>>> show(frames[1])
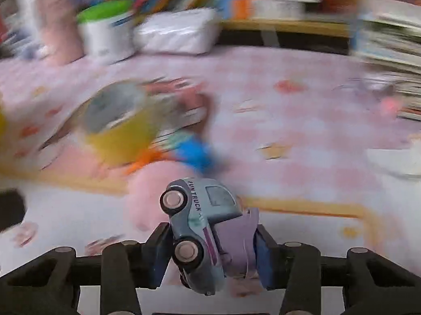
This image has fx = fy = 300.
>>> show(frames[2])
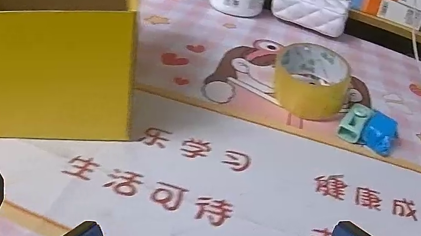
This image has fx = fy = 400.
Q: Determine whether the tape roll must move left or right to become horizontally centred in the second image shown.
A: left
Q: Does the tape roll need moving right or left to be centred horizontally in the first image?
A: right
